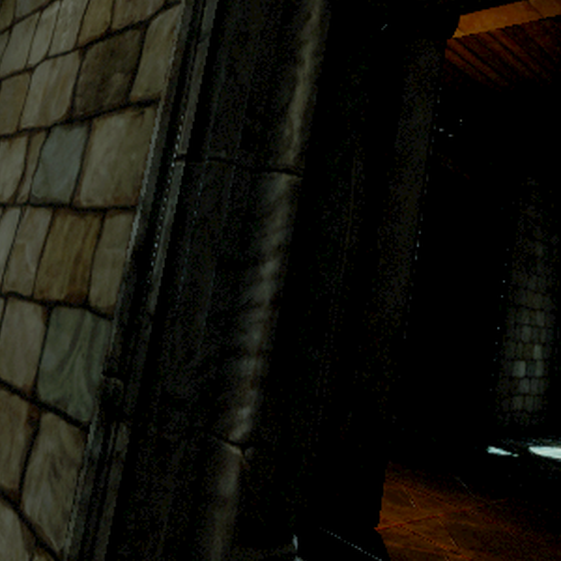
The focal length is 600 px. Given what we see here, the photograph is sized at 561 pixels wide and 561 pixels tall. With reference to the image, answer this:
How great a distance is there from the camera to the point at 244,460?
1693 mm

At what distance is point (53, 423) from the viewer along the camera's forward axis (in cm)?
210

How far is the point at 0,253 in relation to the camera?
276cm

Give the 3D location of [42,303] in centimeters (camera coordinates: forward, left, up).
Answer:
(232, 91, -7)

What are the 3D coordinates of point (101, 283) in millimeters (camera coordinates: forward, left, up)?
(2014, 592, 2)

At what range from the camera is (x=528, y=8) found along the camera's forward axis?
16.1 ft

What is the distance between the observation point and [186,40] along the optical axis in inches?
71.0

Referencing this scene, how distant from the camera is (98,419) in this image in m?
1.78

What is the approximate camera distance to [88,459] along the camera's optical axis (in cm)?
178

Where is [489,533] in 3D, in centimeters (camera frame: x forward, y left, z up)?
(609, -202, -239)

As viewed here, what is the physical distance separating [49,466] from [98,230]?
31.1 inches

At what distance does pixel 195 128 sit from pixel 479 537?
5473mm

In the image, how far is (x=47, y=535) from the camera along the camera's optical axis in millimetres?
1994

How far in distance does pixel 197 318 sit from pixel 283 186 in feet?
1.46

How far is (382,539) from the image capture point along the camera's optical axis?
17.9ft

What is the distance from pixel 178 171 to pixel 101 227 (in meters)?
0.47
